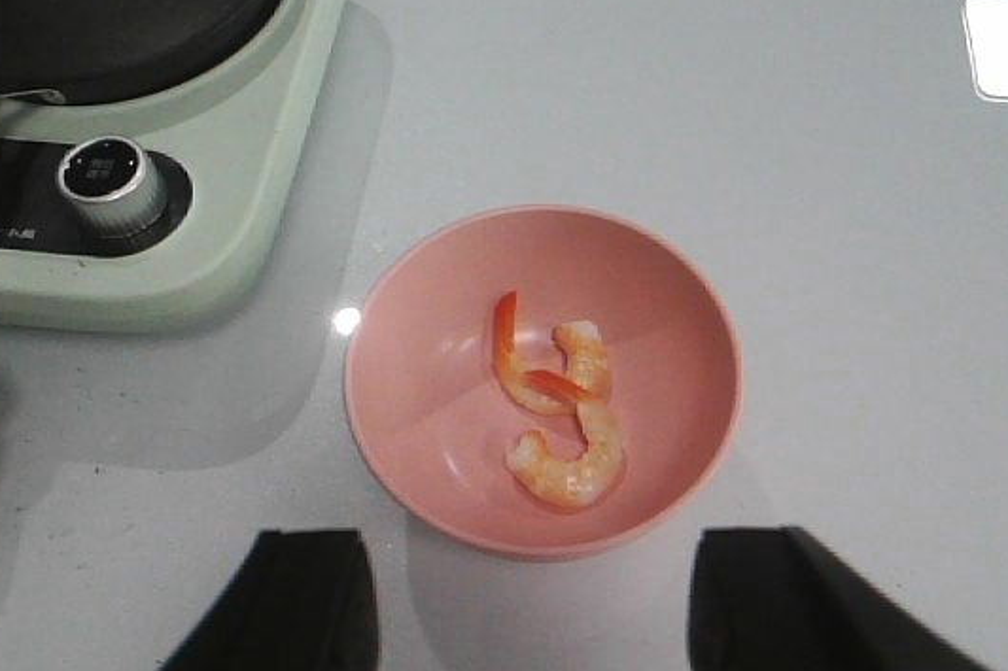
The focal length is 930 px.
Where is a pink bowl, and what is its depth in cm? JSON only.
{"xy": [434, 418], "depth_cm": 35.5}
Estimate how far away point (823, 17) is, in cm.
48.7
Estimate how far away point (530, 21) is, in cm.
49.0
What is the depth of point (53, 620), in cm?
33.6
